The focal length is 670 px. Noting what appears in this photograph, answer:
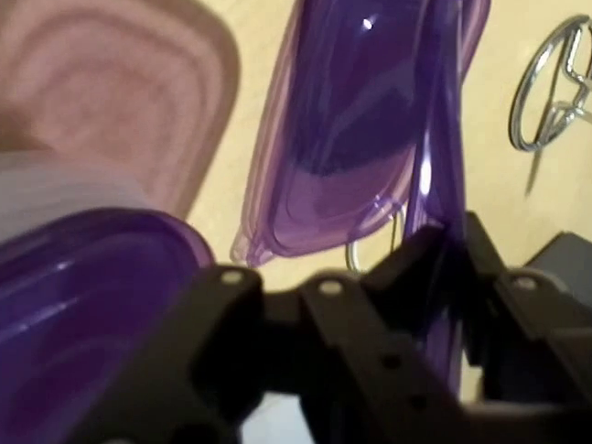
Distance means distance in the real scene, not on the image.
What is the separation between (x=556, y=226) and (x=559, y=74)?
28.2 cm

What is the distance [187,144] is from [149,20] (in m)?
0.076

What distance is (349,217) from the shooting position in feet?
1.584

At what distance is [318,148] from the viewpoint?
1.409ft

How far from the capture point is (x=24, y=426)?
0.223m

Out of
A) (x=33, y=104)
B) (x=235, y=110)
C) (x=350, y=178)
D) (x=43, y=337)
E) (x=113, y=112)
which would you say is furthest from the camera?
(x=350, y=178)

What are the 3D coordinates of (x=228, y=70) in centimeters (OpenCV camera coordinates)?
(-3.6, -8.1, 35.6)

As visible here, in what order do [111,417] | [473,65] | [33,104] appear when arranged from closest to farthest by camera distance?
[111,417], [33,104], [473,65]

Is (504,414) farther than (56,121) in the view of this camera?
No

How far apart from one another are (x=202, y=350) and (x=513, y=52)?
51.0 cm

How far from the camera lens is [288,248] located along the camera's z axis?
466 mm

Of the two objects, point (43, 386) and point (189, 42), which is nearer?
point (43, 386)

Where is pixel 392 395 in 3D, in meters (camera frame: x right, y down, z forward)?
(0.013, 0.024, 0.093)

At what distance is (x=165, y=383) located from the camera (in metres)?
0.100

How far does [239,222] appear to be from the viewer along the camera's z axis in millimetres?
430

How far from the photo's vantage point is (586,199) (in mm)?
874

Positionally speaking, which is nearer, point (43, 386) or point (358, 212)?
point (43, 386)

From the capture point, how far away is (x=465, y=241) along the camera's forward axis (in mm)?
149

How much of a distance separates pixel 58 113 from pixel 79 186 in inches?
3.13

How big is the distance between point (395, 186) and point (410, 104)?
0.068 meters

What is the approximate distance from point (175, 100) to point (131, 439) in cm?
27.2

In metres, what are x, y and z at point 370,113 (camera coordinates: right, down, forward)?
(0.049, -0.072, 0.440)

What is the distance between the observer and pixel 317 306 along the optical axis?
0.118 metres
